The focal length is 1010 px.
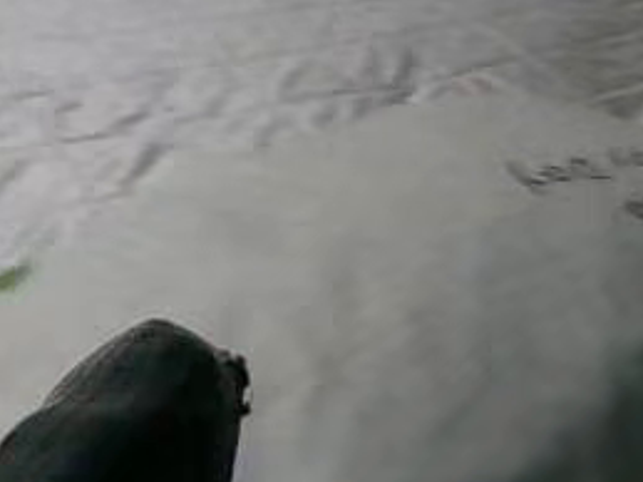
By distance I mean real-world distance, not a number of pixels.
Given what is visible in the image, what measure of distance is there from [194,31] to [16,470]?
1.012m

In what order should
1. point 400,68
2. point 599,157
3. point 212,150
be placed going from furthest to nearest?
point 400,68, point 212,150, point 599,157

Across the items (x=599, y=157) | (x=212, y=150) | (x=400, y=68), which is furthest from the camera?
(x=400, y=68)

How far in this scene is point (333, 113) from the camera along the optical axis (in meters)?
0.926

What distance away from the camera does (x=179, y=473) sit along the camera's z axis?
0.084 metres

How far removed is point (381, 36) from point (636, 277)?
63.5cm

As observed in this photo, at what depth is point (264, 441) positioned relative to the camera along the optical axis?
0.377 meters

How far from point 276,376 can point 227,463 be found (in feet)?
0.992

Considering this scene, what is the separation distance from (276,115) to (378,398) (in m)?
0.556

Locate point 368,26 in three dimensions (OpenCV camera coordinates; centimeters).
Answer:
(5.2, -22.0, 108.4)

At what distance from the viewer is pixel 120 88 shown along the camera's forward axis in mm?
951

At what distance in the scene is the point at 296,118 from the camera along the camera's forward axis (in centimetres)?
91.9

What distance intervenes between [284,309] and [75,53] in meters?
0.644

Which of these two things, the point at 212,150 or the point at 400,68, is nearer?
the point at 212,150

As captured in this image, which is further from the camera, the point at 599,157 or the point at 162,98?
the point at 162,98

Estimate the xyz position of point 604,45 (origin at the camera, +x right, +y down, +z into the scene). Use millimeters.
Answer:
(299, -206, 1063)

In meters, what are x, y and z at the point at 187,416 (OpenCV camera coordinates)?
(-0.011, 0.015, 0.087)

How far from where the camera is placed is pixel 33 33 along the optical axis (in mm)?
1036

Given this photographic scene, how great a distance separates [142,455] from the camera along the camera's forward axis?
7.8 cm

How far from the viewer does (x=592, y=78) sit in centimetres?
100.2

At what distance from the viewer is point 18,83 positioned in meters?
0.953

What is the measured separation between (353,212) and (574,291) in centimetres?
10.9
